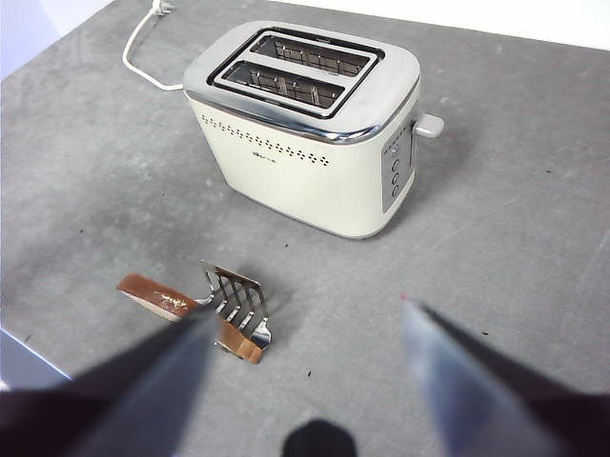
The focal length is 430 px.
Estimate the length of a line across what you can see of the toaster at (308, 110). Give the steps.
Physical span ≈ 22.2 cm
Edge pixels: (265, 206), (345, 33)
Apparent span = sqrt((345 - 265)^2 + (206 - 33)^2) = 191 px
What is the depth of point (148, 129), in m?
0.712
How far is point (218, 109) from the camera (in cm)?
44.1
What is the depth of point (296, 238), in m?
0.542
